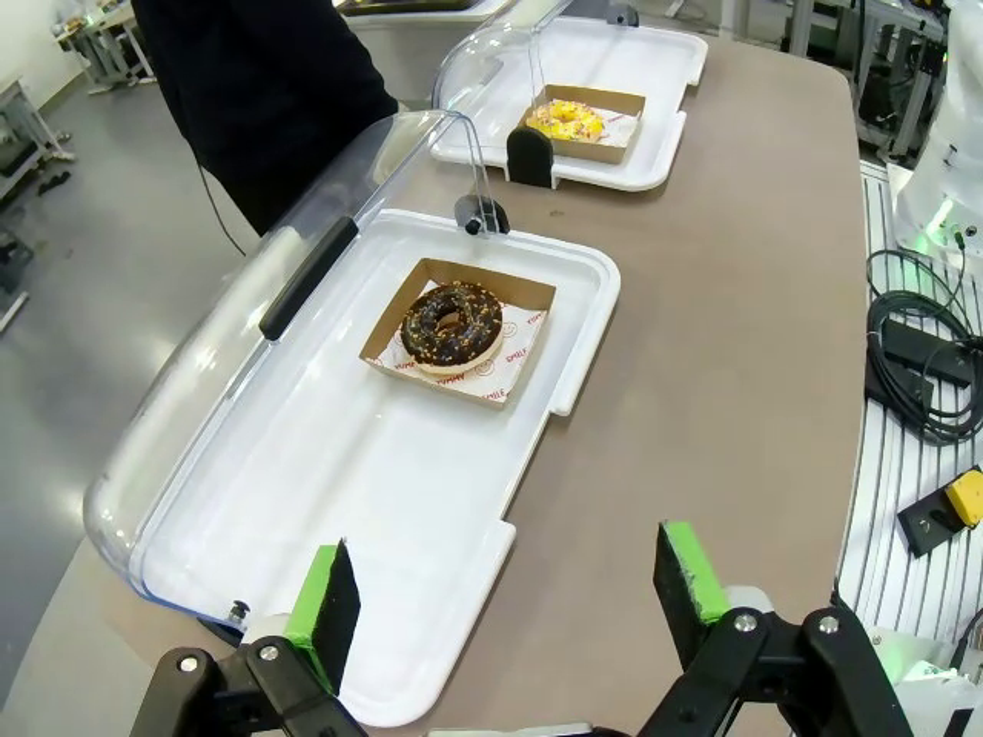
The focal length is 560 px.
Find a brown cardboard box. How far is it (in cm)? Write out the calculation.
Position in the image: (519, 292)
Opposite edges: (388, 304), (532, 350)
Span in the image = √((532 − 388)² + (350 − 304)²) = 151 px
Real span ≈ 14.3 cm
Depth = focal length × real span / span in the image = 560 × 14.3 / 151 = 53.0 cm
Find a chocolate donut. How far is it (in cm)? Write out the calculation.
Position in the image: (452, 326)
Opposite edges: (401, 327), (501, 327)
Span in the image = 501 − 401 = 100 px
Real span ≈ 9.1 cm
Depth = focal length × real span / span in the image = 560 × 9.1 / 100 = 51.0 cm
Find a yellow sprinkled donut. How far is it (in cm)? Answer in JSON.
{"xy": [564, 122], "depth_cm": 64.9}
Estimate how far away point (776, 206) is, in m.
0.57
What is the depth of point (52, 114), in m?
3.92
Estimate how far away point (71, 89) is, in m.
4.00
